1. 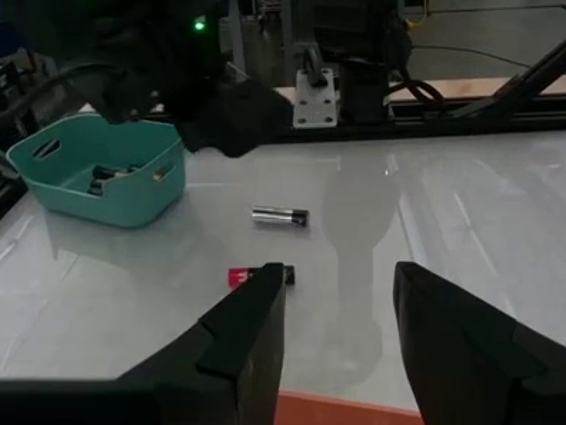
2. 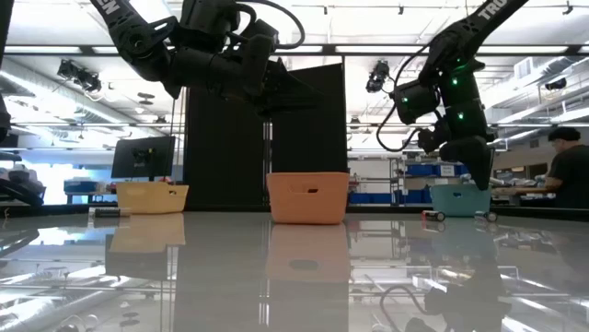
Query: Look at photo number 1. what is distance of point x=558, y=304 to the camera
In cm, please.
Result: 30.5
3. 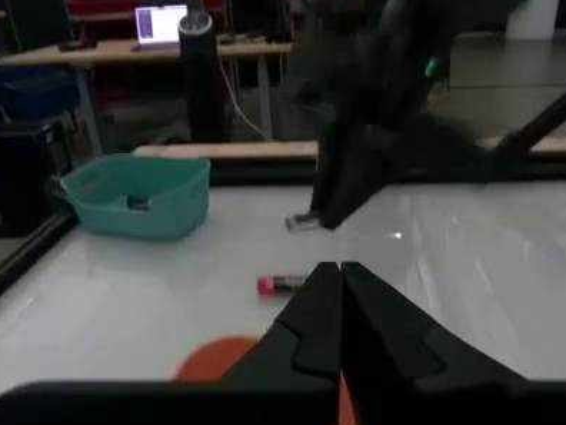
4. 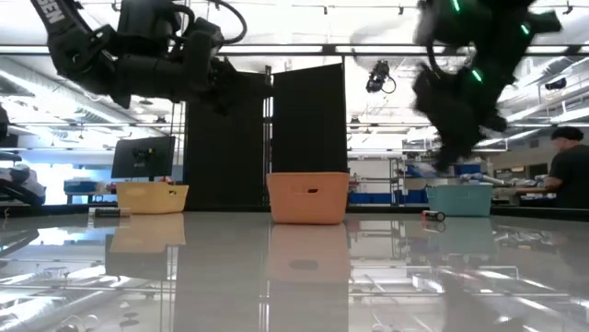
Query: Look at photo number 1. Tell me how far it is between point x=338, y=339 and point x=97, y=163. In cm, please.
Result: 34.1
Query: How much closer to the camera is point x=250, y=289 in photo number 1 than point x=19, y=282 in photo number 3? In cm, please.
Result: 35.8
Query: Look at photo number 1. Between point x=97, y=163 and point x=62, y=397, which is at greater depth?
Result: point x=97, y=163
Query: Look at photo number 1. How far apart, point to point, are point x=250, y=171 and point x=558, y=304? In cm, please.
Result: 30.0
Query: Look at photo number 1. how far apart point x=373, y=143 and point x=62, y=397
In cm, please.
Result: 49.4
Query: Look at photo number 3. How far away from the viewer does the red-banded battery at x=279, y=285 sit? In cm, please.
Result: 40.0
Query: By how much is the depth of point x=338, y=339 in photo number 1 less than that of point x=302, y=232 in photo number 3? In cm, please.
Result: 20.0
